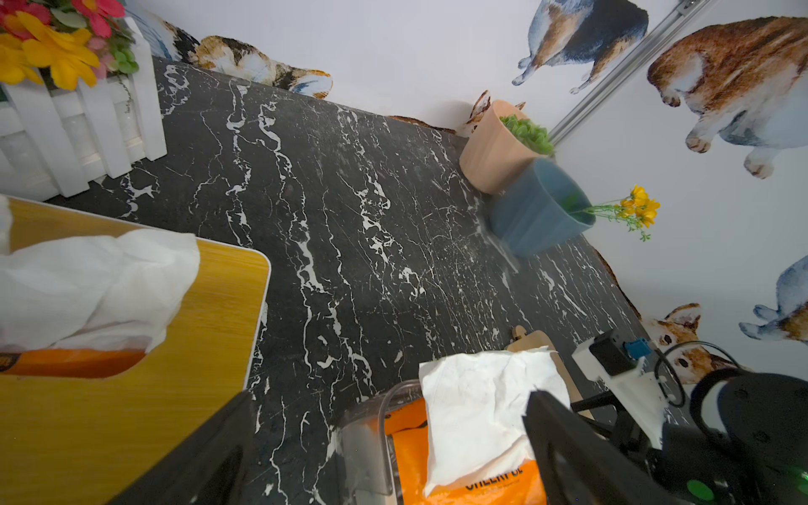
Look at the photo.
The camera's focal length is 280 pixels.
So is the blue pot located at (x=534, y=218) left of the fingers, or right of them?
right
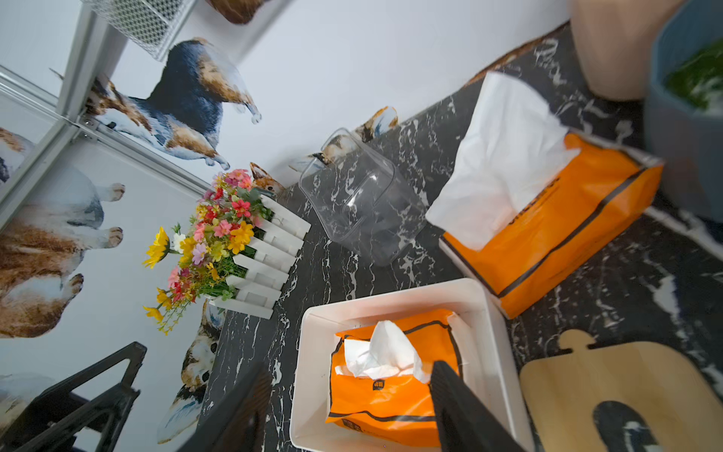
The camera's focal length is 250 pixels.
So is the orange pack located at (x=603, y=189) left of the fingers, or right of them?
right
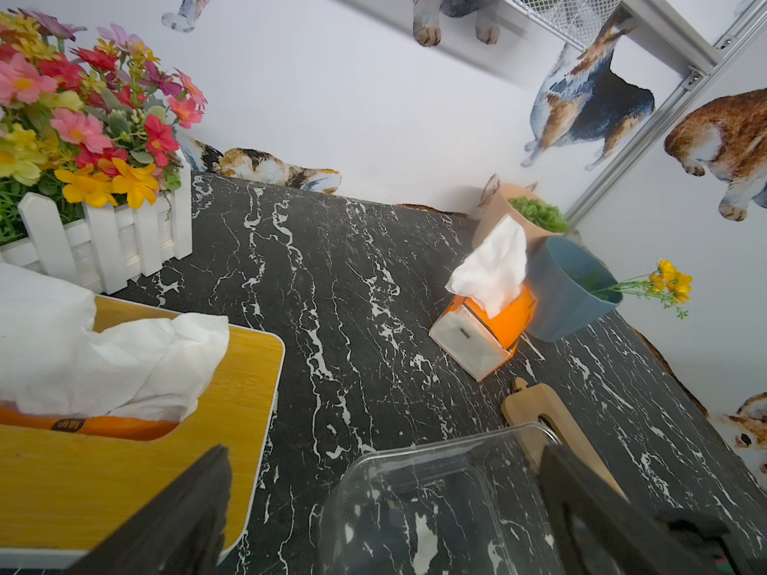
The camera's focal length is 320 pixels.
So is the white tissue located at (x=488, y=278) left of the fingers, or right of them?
right
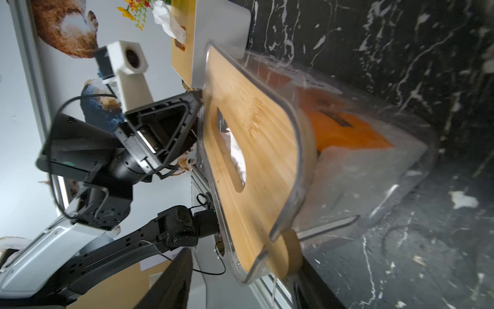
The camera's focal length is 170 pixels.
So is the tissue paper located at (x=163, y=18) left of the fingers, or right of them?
left
